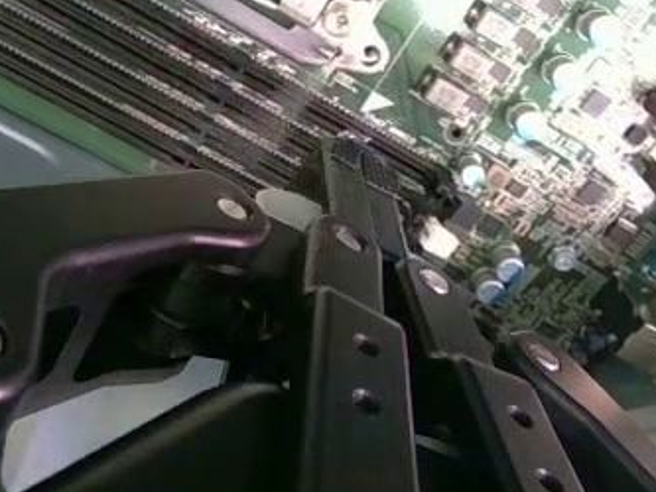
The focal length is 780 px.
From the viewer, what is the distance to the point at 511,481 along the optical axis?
8.5 centimetres

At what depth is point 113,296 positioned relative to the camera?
3.85 inches

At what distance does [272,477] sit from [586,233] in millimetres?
174

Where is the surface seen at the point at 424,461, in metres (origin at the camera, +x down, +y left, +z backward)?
(0.026, -0.011, -0.094)

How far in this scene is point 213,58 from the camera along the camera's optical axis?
7.89 inches

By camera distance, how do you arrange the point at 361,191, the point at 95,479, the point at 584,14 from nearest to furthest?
the point at 95,479
the point at 361,191
the point at 584,14

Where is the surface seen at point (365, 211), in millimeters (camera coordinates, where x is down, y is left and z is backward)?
(-6, -7, -140)

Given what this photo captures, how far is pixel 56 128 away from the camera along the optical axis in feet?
0.687

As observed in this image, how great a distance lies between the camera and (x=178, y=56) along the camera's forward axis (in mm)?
200

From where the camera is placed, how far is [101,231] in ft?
0.307

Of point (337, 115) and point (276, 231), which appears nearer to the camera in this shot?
point (276, 231)

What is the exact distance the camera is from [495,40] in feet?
0.637

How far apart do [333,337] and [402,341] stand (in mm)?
12

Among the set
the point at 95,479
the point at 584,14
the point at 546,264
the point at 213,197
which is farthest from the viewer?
the point at 546,264

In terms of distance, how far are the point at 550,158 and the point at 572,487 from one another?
143mm

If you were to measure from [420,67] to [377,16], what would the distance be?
18mm

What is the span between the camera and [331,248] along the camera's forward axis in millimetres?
120

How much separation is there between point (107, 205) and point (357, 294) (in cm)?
3.7

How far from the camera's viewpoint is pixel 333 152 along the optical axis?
6.25 inches

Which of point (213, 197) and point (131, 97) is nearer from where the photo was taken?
point (213, 197)

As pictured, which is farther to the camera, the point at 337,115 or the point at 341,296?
the point at 337,115

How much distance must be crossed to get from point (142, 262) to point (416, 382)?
4.1cm

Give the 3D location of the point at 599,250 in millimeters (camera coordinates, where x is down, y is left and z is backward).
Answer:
(1, -80, -233)
